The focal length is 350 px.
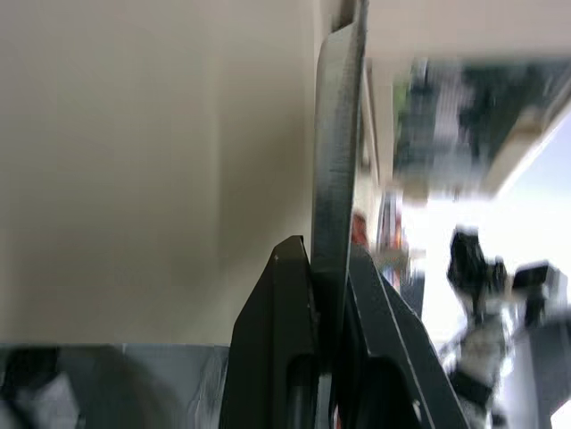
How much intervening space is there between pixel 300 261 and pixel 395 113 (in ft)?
1.063

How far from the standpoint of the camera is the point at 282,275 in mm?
70

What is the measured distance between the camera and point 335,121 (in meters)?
0.062

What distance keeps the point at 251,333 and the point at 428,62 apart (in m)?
0.298

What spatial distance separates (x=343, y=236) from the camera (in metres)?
0.063

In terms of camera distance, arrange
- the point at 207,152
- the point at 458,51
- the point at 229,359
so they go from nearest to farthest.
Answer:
the point at 229,359 → the point at 207,152 → the point at 458,51

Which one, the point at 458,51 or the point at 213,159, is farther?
the point at 458,51

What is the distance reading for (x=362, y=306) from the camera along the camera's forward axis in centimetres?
6.2

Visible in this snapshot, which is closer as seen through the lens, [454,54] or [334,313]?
[334,313]

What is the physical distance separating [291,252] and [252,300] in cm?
1.5

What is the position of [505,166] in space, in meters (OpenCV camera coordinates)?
(0.268, -0.060, 0.425)

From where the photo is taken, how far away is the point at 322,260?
0.067 m

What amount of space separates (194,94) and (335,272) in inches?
2.81

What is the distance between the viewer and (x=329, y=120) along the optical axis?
0.207 ft

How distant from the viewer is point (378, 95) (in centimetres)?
32.6

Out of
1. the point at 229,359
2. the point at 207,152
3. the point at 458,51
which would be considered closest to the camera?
the point at 229,359

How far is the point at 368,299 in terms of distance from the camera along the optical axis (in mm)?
63

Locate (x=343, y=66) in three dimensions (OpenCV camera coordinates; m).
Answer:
(0.010, -0.026, 0.061)

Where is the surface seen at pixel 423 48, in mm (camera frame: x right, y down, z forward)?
(109, -132, 276)

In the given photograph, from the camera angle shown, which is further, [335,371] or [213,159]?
[213,159]

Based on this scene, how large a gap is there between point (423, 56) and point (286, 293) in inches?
11.12

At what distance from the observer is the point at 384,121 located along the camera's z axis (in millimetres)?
368
